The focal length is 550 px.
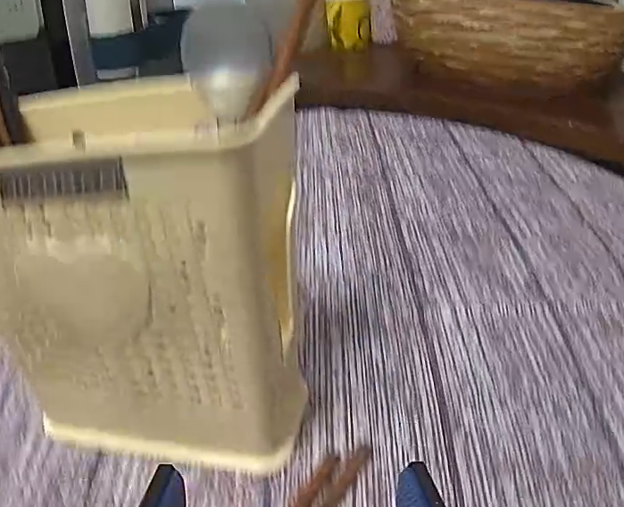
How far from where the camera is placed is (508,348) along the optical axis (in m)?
0.29

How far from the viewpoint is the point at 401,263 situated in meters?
0.36

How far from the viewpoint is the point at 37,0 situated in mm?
667

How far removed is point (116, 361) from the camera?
20.6 centimetres

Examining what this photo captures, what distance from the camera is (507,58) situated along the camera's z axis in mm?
665

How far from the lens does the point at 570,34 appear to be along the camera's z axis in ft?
2.04

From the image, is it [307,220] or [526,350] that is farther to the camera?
[307,220]

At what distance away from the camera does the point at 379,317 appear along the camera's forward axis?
31.6 centimetres

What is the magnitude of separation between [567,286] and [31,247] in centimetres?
31.1

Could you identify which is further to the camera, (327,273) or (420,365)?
(327,273)

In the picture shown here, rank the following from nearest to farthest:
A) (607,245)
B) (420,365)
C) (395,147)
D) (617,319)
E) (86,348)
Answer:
(86,348), (420,365), (617,319), (607,245), (395,147)

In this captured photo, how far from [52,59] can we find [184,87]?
0.66 m

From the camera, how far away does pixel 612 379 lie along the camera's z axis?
0.26 meters

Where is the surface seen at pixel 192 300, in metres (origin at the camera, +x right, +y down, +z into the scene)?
(-0.040, 0.015, 0.179)

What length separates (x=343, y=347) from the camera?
297 mm

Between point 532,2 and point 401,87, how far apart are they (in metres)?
0.22

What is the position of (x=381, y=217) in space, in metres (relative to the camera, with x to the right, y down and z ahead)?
(0.053, -0.028, 0.420)

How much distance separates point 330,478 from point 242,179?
0.14 m

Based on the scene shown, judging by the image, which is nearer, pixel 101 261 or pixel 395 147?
pixel 101 261

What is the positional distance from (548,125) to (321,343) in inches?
19.30

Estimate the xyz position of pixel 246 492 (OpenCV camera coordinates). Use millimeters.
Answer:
(-28, 102, 219)

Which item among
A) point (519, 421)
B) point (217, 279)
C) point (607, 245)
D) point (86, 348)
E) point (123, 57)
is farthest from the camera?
point (123, 57)

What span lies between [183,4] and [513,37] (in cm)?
57.0
